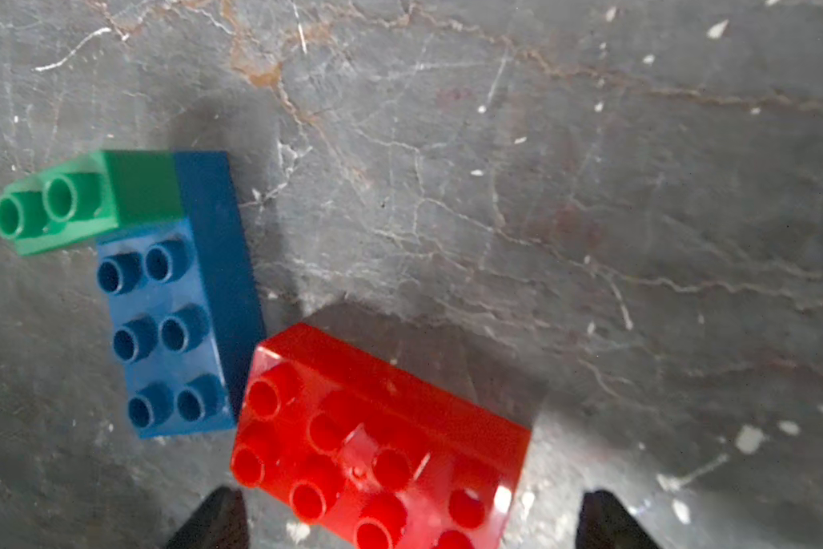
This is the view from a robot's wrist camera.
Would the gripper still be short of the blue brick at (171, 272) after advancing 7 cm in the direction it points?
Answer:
no
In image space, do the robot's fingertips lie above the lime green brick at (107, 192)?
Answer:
no
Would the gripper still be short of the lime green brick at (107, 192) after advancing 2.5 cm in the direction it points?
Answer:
yes
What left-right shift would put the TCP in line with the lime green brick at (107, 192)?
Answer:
left: 6.5 cm
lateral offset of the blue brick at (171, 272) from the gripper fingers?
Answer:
left: 5.8 cm
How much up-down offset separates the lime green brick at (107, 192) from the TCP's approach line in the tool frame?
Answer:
up: 4.1 cm
